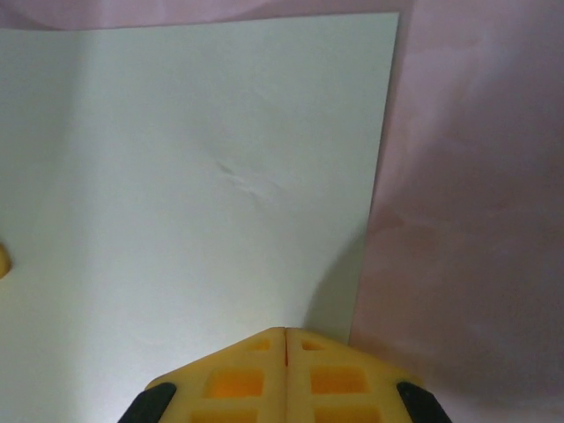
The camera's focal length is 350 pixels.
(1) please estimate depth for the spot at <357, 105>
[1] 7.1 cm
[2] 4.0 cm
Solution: [1]
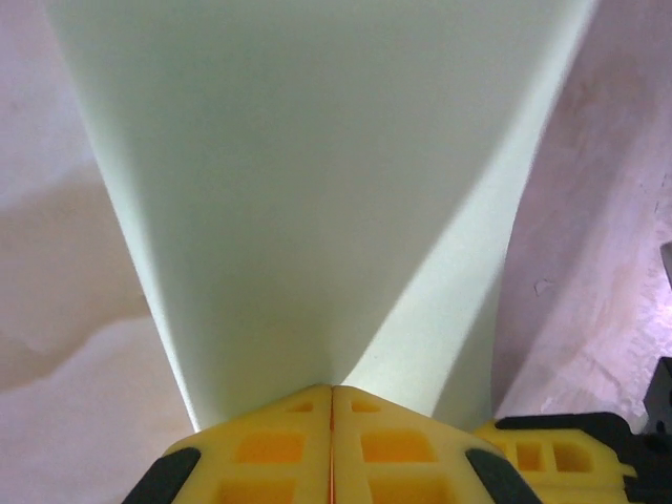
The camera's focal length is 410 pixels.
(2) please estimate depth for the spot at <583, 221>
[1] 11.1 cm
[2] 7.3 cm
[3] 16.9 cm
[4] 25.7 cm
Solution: [3]
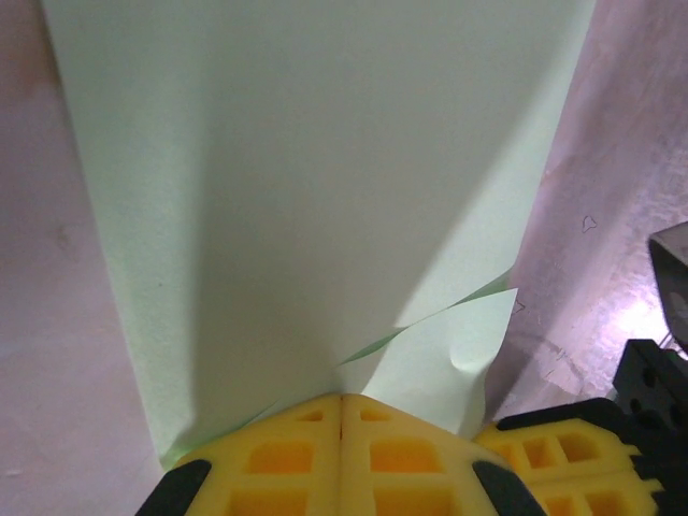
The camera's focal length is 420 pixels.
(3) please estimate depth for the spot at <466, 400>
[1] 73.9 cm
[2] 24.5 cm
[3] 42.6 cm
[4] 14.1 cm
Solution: [4]
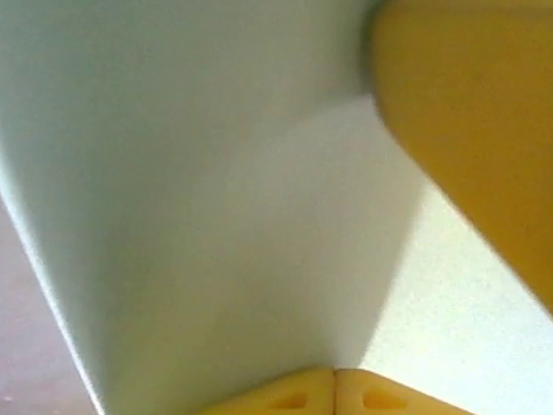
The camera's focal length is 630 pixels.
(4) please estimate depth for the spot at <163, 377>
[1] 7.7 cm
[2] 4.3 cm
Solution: [1]
